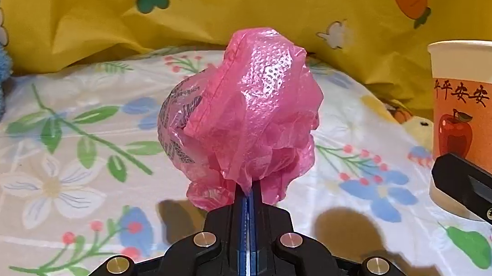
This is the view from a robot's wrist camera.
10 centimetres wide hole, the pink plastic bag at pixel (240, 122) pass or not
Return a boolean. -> True
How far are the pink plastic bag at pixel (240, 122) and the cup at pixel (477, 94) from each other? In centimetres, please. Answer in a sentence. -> The pink plastic bag at pixel (240, 122) and the cup at pixel (477, 94) are 10.0 centimetres apart.
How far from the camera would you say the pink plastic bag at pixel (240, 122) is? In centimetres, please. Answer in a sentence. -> The pink plastic bag at pixel (240, 122) appears at a camera distance of 9.3 centimetres.
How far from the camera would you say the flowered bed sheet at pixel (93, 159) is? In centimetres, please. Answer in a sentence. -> The z-distance from the camera to the flowered bed sheet at pixel (93, 159) is 24.0 centimetres.
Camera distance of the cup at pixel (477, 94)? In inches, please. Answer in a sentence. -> The camera sees the cup at pixel (477, 94) at a depth of 3.4 inches.
